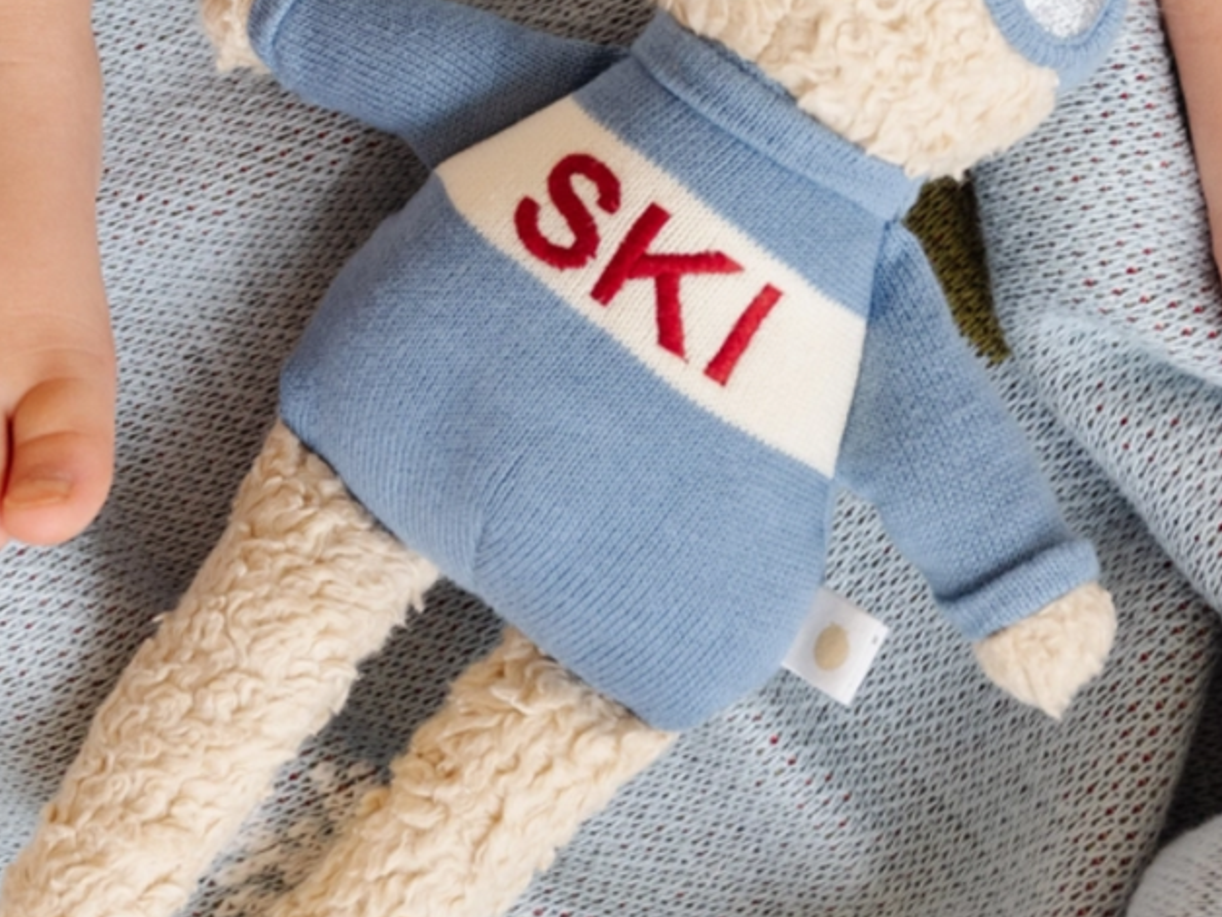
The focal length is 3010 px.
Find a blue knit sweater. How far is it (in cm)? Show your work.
Location: (641, 345)
Edge pixels: (255, 18), (979, 635)
Apparent span = sqrt((979 - 255)^2 + (635 - 18)^2) = 951 px
Real span ≈ 21.1 cm
Depth = focal length * real span / apparent span = 3010 * 21.1 / 951 = 66.8 cm
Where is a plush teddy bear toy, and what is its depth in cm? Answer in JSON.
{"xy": [646, 330], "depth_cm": 65.4}
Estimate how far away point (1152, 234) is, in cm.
71.2
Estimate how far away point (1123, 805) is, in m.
0.723
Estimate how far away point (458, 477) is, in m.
0.668
